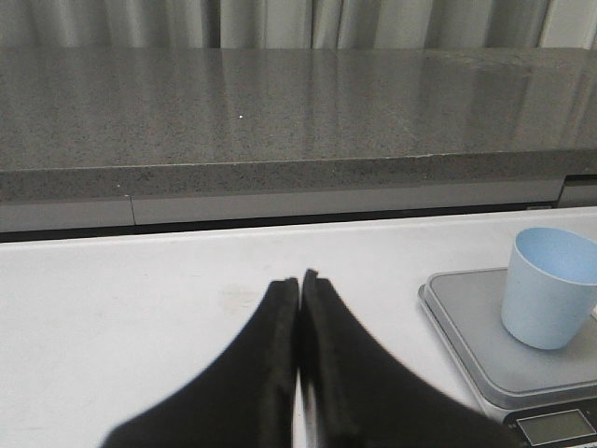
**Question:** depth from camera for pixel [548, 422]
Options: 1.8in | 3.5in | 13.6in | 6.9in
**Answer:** 13.6in

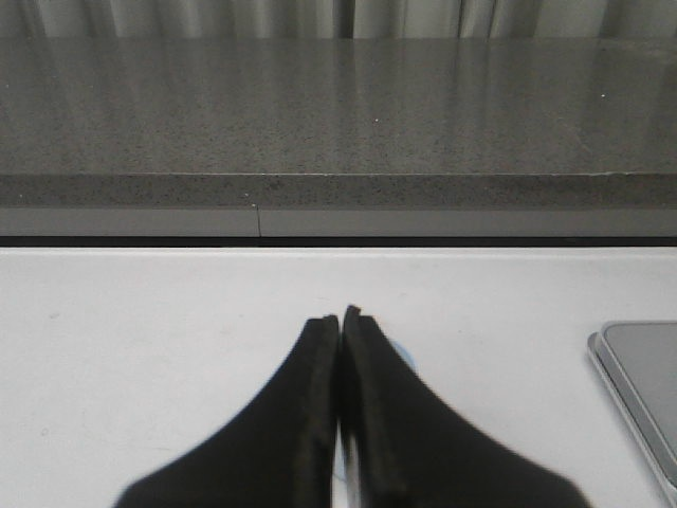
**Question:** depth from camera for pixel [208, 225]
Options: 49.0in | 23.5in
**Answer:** 23.5in

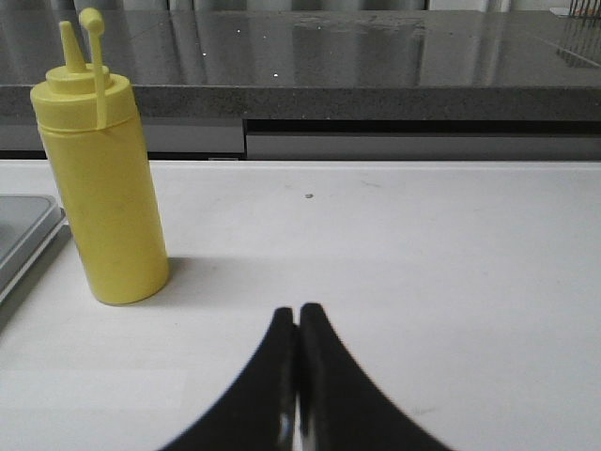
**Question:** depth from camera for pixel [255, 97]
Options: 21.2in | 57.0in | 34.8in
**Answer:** 21.2in

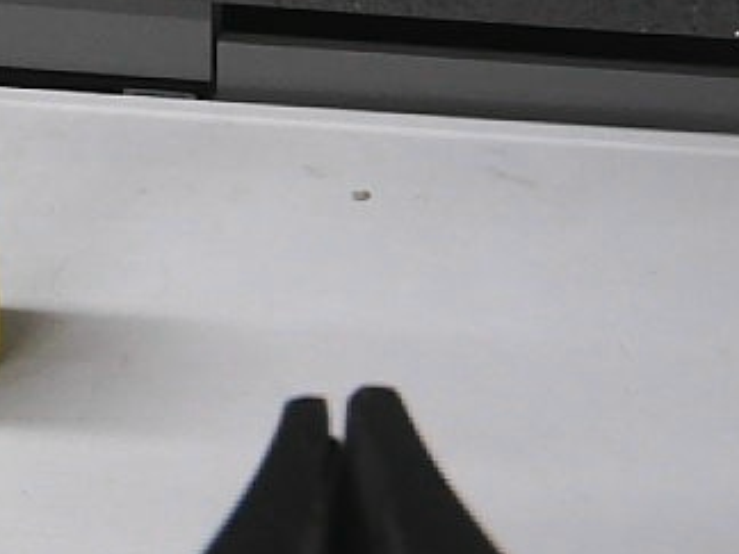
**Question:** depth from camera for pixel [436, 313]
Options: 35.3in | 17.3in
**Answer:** 17.3in

